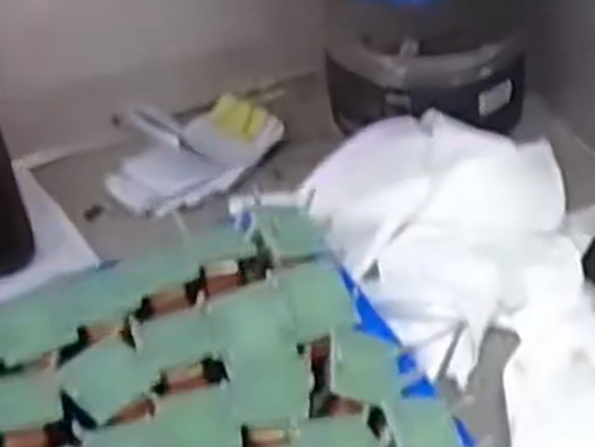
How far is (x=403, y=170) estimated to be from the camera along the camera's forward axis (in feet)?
1.639

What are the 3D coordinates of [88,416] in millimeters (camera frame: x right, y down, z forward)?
(-79, 73, 395)

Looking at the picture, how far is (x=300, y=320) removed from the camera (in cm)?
40.7

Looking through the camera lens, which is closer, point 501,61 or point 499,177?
point 499,177

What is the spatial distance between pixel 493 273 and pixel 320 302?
9.4 cm

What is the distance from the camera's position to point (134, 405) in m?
0.408

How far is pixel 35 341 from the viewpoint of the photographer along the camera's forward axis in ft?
1.417

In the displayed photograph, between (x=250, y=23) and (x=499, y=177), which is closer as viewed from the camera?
(x=499, y=177)

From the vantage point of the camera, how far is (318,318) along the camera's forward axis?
40.6 centimetres

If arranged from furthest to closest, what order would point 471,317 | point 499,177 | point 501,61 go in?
point 501,61 → point 499,177 → point 471,317

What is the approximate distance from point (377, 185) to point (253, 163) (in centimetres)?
9.0

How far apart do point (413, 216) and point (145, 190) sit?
145mm

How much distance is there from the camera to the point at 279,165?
0.557m

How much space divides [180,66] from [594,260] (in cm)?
27.6

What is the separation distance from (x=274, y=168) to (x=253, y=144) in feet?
0.060

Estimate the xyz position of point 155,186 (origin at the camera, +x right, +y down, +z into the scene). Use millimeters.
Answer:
(-75, -20, 542)

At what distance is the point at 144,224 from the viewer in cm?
53.8

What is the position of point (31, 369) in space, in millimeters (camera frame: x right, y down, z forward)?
(-108, 59, 427)

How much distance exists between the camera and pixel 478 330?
44.2cm

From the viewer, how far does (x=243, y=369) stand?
0.406 meters

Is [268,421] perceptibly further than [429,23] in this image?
No

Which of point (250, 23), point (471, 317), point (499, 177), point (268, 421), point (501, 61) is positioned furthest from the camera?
point (250, 23)

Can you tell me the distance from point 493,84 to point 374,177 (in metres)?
0.092
